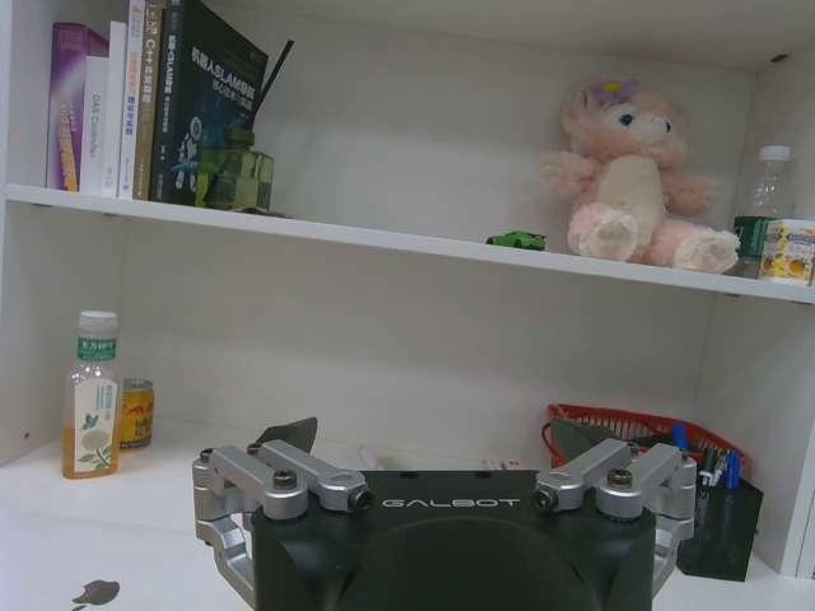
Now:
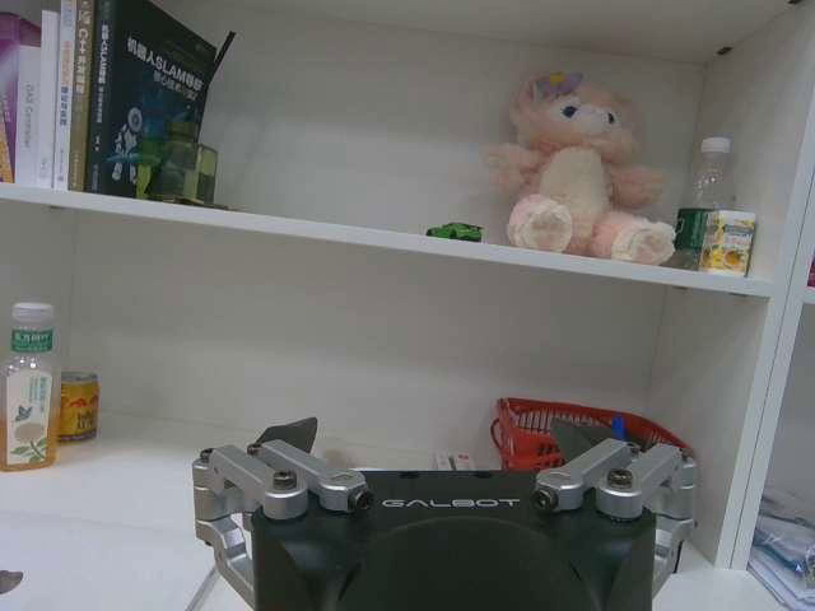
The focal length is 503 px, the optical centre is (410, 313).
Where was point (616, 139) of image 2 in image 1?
[673, 147]
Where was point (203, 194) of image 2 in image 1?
[262, 201]
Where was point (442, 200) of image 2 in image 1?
[492, 207]
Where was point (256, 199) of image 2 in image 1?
[306, 205]
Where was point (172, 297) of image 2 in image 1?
[221, 303]
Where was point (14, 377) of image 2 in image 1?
[82, 385]
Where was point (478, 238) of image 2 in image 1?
[541, 247]
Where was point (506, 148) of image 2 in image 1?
[563, 156]
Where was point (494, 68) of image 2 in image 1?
[545, 75]
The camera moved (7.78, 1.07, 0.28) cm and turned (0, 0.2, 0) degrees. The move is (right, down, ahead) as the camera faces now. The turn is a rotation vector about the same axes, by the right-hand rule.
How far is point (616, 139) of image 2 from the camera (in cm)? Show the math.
Same point in image 1: (673, 147)
Lens distortion: small
With the camera's turn undone = (673, 147) rotated by (0, -0.2, 0) degrees = (671, 147)
Shift in x = 671 − 616 = 55 px
Pixels from centre = 671 − 410 = 261 px
Depth = (focal length × move right − pixels from centre × move ahead) ÷ shift = (503 × 7.78 − 261 × 0.28) ÷ 55 = (3913.34 − 73.08) ÷ 55 = 3840.26 ÷ 55 = 69.8 cm
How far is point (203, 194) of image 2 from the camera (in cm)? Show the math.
Same point in image 1: (262, 201)
Lens distortion: small
With the camera's turn undone = (262, 201) rotated by (0, -0.2, 0) degrees = (260, 201)
Shift in x = 260 − 203 = 57 px
Pixels from centre = 260 − 410 = -150 px
Depth = (focal length × move right − pixels from centre × move ahead) ÷ shift = (503 × 7.78 − (-150) × 0.28) ÷ 57 = (3913.34 − (-42)) ÷ 57 = 3955.34 ÷ 57 = 69.4 cm
